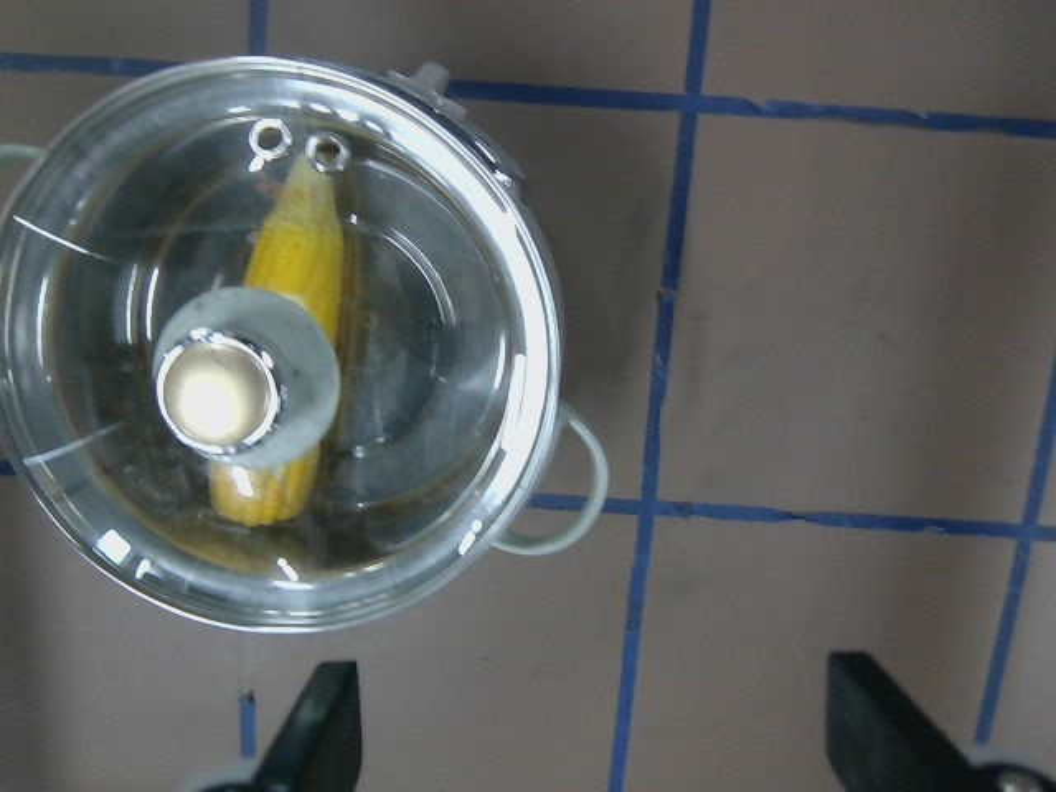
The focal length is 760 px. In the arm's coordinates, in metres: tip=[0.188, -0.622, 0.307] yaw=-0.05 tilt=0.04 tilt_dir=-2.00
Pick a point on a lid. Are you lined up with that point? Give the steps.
Lid: pixel (411, 329)
Spot straight below the gripper: (560, 425)
Error right in the picture ~ -0.082 m
Error up in the picture ~ 0.062 m
Picture right, in the arm's axes = (cos(yaw), sin(yaw)) = (cos(-0.05), sin(-0.05)) = (0.999, -0.050)
Picture up, in the arm's axes = (-sin(yaw), cos(yaw)) = (0.050, 0.999)
Move = error right * picture right + error up * picture up = -0.082 * (0.999, -0.050) + 0.062 * (0.050, 0.999) = (-0.079, 0.066) m
New position = tip + move = (0.188, -0.622) + (-0.079, 0.066) = (0.109, -0.556) m
Length of the move = sqrt((-0.079)**2 + 0.066**2) = 0.103 m
Lined up (within 0.02 m)? 0.103 >= 0.02, so no
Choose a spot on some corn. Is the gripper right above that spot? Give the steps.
Corn: pixel (296, 246)
Spot straight below the gripper: (560, 425)
Error right in the picture ~ -0.127 m
Error up in the picture ~ 0.104 m
Picture right, in the arm's axes = (cos(yaw), sin(yaw)) = (cos(-0.05), sin(-0.05)) = (0.999, -0.050)
Picture up, in the arm's axes = (-sin(yaw), cos(yaw)) = (0.050, 0.999)
Move = error right * picture right + error up * picture up = -0.127 * (0.999, -0.050) + 0.104 * (0.050, 0.999) = (-0.122, 0.110) m
New position = tip + move = (0.188, -0.622) + (-0.122, 0.110) = (0.066, -0.512) m
Length of the move = sqrt((-0.122)**2 + 0.110**2) = 0.164 m
Lined up (within 0.02 m)? 0.164 >= 0.02, so no
